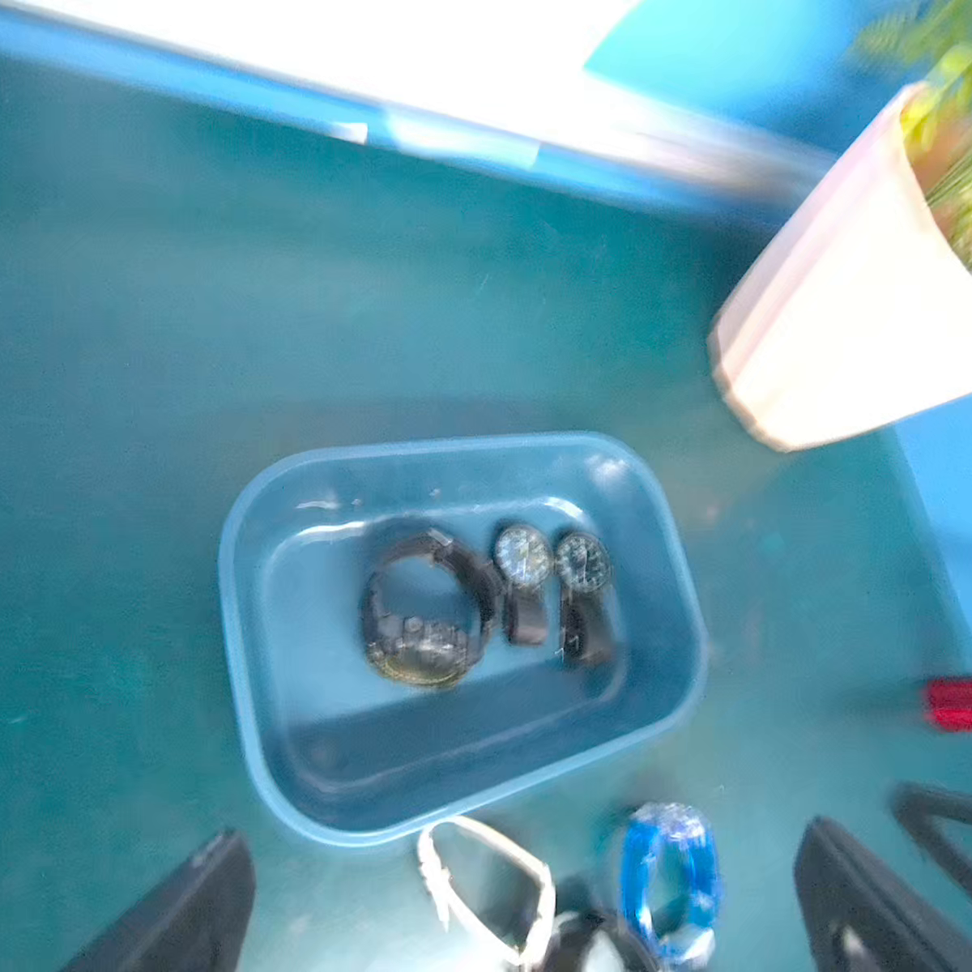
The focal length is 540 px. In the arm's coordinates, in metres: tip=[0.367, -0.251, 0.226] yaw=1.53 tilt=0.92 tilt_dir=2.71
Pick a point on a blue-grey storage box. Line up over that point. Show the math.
Blue-grey storage box: at (373, 757)
Where the gripper would land: (336, 757)
Offset right in the picture: about 0.018 m
Offset up in the picture: about 0.000 m
Picture right, in the arm's axes = (cos(yaw), sin(yaw)) = (cos(1.53), sin(1.53)) = (0.041, 0.999)
Picture up, in the arm's axes = (-sin(yaw), cos(yaw)) = (-0.999, 0.041)
Move = offset right * picture right + offset up * picture up = 0.018 * (0.041, 0.999) + 0.000 * (-0.999, 0.041) = (0.001, 0.018) m
New position = tip + move = (0.367, -0.251) + (0.001, 0.018) = (0.368, -0.233) m
Distance to move = sqrt(0.001^2 + 0.018^2) = 0.018 m
Lined up already (within 0.02 m)? 0.018 < 0.02, so yes
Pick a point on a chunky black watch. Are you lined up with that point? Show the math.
Chunky black watch: at (415, 650)
Where the gripper would land: (336, 757)
Offset right in the picture: about 0.024 m
Offset up in the picture: about 0.045 m
Picture right, in the arm's axes = (cos(yaw), sin(yaw)) = (cos(1.53), sin(1.53)) = (0.041, 0.999)
Picture up, in the arm's axes = (-sin(yaw), cos(yaw)) = (-0.999, 0.041)
Move = offset right * picture right + offset up * picture up = 0.024 * (0.041, 0.999) + 0.045 * (-0.999, 0.041) = (-0.044, 0.026) m
New position = tip + move = (0.367, -0.251) + (-0.044, 0.026) = (0.323, -0.225) m
Distance to move = sqrt((-0.044)^2 + 0.026^2) = 0.051 m
Lined up (within 0.02 m)? 0.051 >= 0.02, so no
